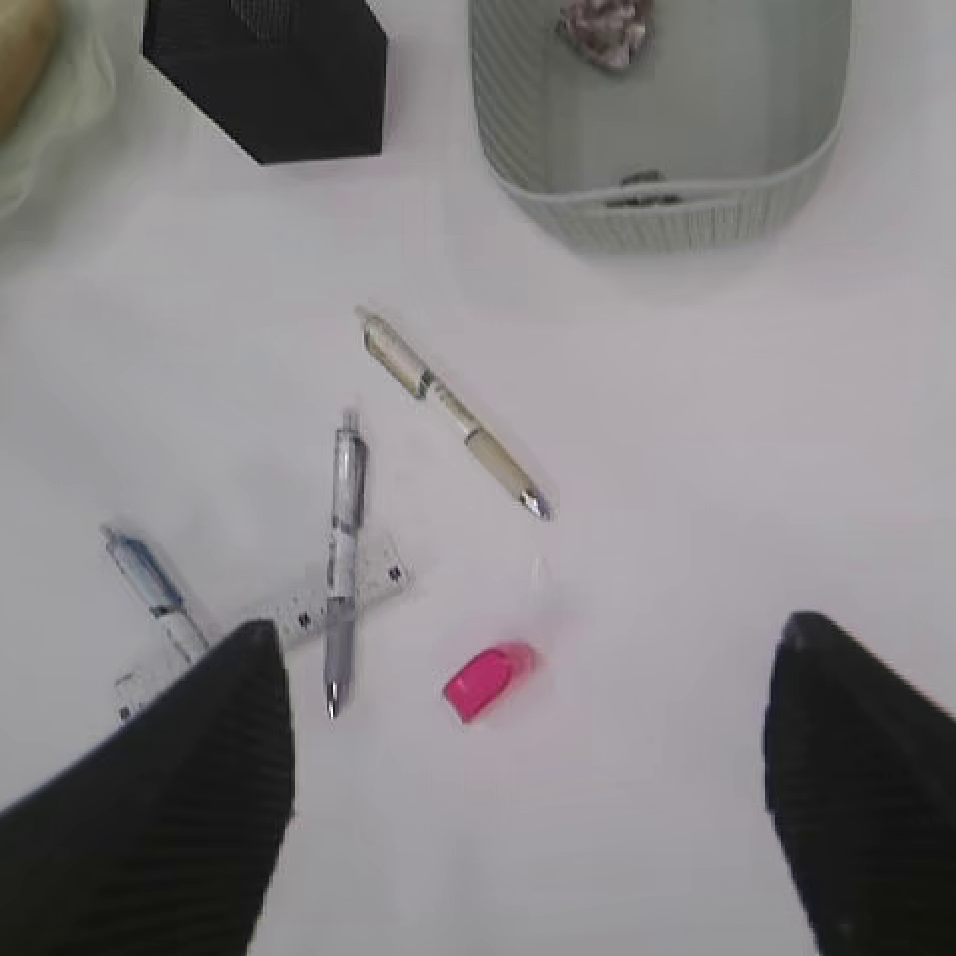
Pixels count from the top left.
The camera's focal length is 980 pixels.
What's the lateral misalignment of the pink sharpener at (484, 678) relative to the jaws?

Roughly 1.2 cm left for the pink sharpener at (484, 678).

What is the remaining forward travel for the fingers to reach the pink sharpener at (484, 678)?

About 23.7 cm along the axis.

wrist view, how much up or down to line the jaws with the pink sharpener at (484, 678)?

Moving 19.1 cm down aligns it.

